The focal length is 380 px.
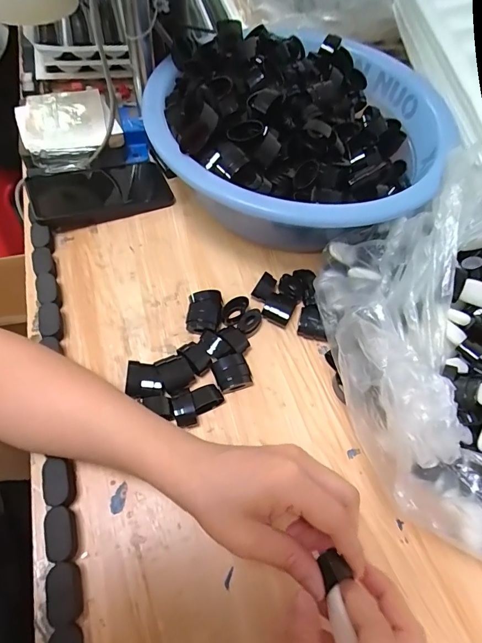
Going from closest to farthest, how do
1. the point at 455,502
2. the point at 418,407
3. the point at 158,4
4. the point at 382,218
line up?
1. the point at 418,407
2. the point at 455,502
3. the point at 382,218
4. the point at 158,4

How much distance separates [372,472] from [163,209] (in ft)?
1.25

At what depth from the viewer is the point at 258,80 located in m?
0.45

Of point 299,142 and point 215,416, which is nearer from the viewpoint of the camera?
point 215,416

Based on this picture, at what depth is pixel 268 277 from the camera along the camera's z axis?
0.42 metres

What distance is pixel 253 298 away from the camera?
0.41 metres

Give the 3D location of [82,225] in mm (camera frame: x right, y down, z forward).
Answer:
(-190, -116, 461)

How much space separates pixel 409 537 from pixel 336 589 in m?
0.13

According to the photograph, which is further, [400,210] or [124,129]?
[124,129]

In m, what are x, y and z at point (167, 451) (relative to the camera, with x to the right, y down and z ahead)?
(-0.048, 0.084, 0.249)

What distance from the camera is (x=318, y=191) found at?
371 millimetres

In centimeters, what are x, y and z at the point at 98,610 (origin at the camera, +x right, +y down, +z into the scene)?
(-10.2, 20.7, 27.5)

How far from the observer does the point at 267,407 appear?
0.36 meters

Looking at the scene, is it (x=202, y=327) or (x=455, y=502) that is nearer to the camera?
(x=455, y=502)

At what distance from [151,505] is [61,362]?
136mm

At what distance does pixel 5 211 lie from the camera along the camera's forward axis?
867 mm

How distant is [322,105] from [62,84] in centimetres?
42.9

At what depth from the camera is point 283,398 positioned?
36.9cm

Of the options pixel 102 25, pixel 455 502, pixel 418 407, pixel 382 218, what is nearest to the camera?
pixel 418 407

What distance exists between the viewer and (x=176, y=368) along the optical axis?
362mm

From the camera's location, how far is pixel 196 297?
0.40 m

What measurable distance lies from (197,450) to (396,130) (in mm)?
471

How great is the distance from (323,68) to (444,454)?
0.52 metres
